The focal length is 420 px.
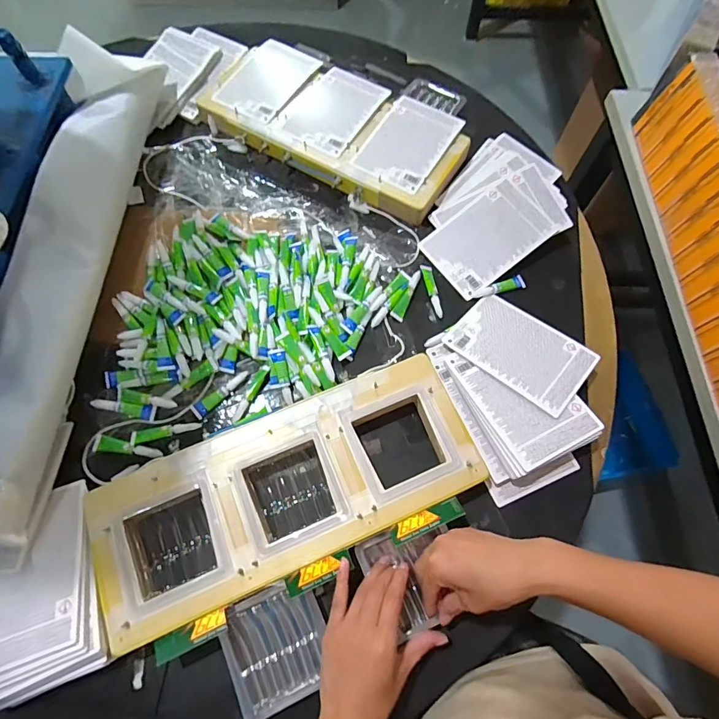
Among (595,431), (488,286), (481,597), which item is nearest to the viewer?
(481,597)

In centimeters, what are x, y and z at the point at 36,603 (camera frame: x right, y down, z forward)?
(-32.0, 24.2, 41.7)

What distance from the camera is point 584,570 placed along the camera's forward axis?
1.144 feet

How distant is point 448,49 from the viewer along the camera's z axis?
2005mm

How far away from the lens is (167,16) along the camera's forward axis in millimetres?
1924

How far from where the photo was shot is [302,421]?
19.46 inches

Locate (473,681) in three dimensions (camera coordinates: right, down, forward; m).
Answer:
(0.108, 0.304, 0.397)

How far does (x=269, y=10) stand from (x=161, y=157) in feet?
6.208

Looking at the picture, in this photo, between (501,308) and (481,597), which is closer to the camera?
(481,597)

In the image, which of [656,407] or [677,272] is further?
[656,407]

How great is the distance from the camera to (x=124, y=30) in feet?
6.259

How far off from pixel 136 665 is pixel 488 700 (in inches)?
13.90

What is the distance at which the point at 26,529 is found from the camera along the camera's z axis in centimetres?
44.8

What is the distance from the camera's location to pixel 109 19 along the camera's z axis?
183.8 centimetres

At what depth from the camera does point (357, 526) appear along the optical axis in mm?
454

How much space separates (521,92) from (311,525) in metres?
2.207

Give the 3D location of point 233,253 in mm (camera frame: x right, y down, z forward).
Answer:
(-178, -151, 595)

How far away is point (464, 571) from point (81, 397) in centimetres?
49.7

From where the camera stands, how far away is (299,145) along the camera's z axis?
25.60 inches

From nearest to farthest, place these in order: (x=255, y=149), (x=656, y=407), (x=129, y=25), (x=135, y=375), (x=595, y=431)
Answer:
(x=595, y=431), (x=135, y=375), (x=255, y=149), (x=656, y=407), (x=129, y=25)

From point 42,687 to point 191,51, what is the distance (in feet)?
2.992

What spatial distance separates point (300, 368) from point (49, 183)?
375 mm

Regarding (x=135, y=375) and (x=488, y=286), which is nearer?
(x=135, y=375)
